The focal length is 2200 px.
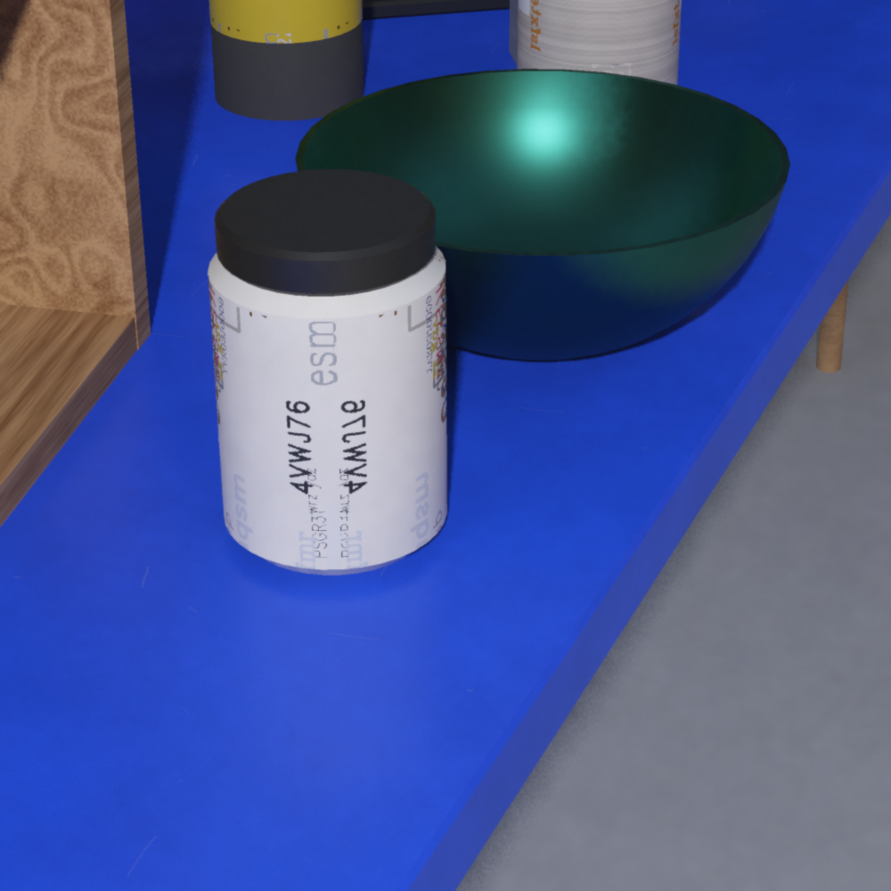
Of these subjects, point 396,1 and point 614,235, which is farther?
point 396,1

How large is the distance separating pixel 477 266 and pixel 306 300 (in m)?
0.126

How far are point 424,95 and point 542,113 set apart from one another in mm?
53

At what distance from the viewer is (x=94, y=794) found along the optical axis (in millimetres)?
631

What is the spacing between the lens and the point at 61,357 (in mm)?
838

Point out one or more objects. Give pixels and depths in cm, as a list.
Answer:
- bowl (567, 196): 95.0 cm

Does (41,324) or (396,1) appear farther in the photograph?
(396,1)

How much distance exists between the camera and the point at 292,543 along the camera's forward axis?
720 mm

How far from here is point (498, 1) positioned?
1234mm

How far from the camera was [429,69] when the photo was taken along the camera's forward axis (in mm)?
1154

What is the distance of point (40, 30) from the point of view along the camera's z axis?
0.816 metres

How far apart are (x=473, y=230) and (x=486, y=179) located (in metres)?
0.025

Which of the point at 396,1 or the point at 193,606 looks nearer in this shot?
the point at 193,606

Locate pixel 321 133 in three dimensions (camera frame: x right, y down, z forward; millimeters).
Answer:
(-50, -127, 895)

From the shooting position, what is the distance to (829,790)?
1.875m

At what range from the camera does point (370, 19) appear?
1.224 m

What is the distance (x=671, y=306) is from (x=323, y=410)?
183 mm

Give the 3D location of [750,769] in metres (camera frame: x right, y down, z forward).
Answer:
(0.263, 0.280, 1.901)
